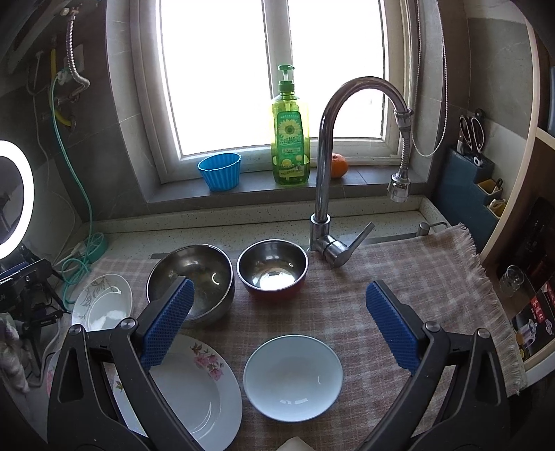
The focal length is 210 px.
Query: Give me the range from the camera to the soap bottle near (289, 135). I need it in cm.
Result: ~44.1 centimetres
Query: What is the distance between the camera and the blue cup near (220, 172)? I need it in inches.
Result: ~18.8 inches
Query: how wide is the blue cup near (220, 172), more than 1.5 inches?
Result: yep
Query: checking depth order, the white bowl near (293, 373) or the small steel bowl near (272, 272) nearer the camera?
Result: the white bowl
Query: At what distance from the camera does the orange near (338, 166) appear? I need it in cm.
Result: ~50.0 centimetres
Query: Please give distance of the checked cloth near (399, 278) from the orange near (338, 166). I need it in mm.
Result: ~298 millimetres
